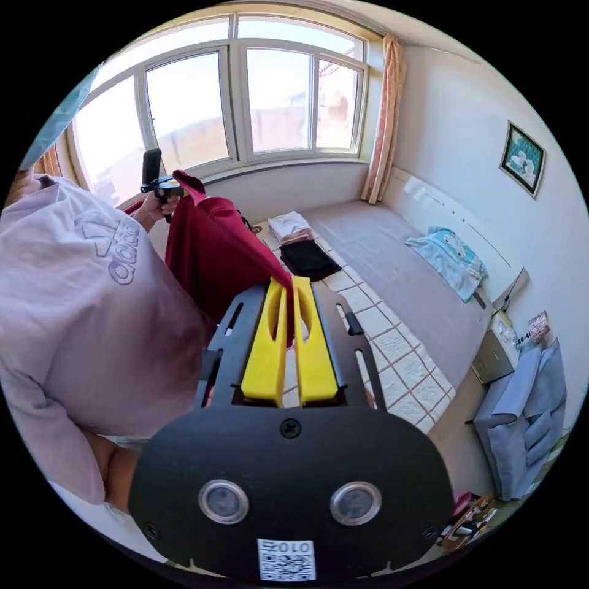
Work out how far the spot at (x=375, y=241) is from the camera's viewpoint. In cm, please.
158.4

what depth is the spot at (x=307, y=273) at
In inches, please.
44.8

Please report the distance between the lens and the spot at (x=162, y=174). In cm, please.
102.6

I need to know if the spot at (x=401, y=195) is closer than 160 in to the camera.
Yes

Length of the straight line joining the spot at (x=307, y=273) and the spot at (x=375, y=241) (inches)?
37.6

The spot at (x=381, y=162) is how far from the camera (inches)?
61.3

